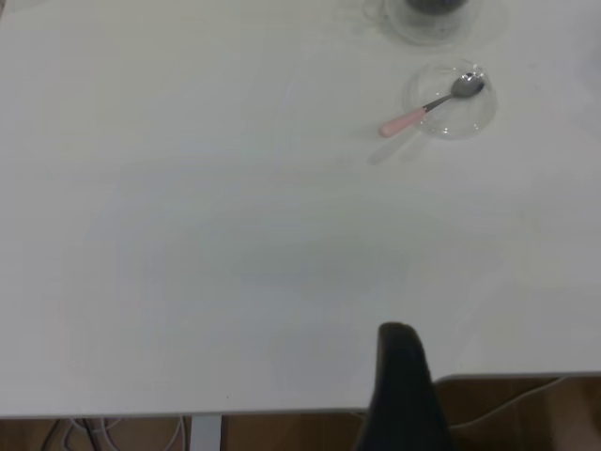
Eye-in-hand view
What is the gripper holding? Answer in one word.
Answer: Nothing
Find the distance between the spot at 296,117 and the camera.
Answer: 56.7 centimeters
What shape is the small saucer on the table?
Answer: Round
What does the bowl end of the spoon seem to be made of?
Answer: Shiny metal
